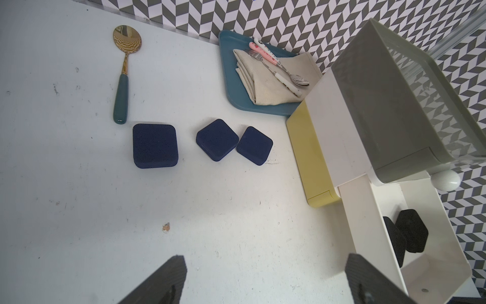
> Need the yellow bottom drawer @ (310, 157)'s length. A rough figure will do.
Probably 19 centimetres.
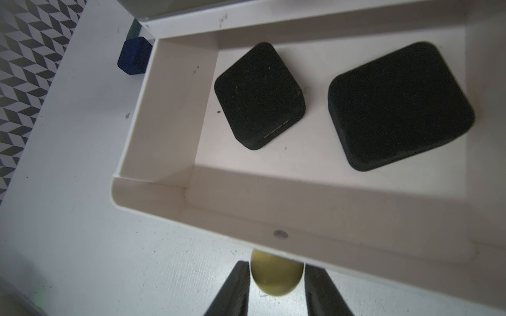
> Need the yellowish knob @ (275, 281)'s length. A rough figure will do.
Probably 2 centimetres.
